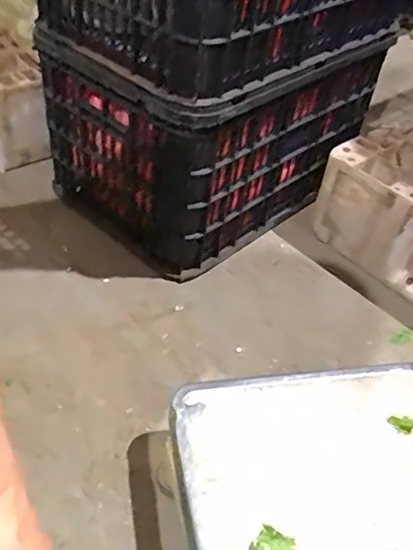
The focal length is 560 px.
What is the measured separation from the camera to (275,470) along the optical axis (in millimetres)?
520

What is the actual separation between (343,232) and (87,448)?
52.0 centimetres

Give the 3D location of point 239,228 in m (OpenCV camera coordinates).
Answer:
(0.051, -0.071, 0.868)

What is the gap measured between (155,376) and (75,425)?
123 mm

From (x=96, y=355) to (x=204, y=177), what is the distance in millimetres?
269

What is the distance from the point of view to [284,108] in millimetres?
771

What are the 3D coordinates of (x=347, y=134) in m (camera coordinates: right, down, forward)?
(0.242, -0.241, 0.979)

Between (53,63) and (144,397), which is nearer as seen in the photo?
(144,397)

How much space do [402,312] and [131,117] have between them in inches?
19.10

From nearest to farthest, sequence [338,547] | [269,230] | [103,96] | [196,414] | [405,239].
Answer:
[338,547] → [196,414] → [103,96] → [405,239] → [269,230]

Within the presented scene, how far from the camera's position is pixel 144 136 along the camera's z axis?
721 mm

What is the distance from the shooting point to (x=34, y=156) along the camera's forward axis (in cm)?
98.8

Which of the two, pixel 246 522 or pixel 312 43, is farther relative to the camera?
pixel 312 43

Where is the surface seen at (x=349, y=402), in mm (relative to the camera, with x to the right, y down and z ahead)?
(148, 133, 583)

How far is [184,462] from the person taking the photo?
1.686ft

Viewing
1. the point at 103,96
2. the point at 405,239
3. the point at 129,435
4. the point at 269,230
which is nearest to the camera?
the point at 129,435

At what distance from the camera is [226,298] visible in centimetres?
80.2

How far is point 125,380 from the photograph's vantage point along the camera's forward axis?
69.9 centimetres

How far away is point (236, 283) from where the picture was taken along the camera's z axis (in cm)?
82.7

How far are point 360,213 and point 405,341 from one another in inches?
8.08

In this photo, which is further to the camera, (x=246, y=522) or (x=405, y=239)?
(x=405, y=239)

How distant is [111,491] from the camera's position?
578 mm

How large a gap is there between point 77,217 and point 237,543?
1.935 feet
